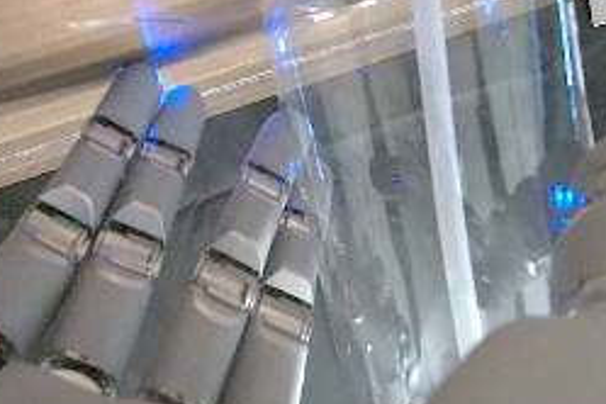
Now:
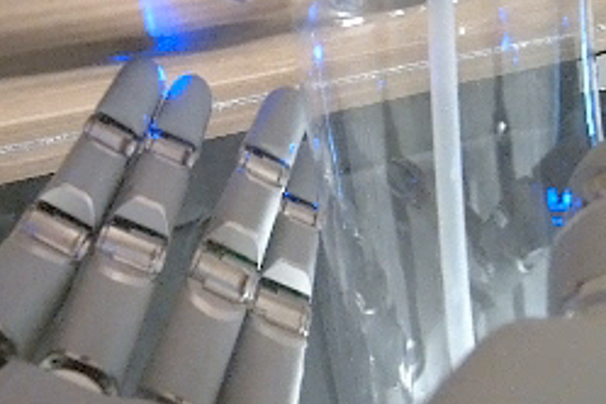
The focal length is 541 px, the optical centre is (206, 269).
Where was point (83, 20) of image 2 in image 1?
[34, 62]
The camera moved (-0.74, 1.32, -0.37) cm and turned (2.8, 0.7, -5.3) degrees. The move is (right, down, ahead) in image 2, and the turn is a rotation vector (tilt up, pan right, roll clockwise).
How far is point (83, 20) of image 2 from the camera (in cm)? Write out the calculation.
In image 1: (34, 62)
Lens distortion: small, but non-square pixels can throw off triangulation
Estimated depth ≈ 12.4 cm
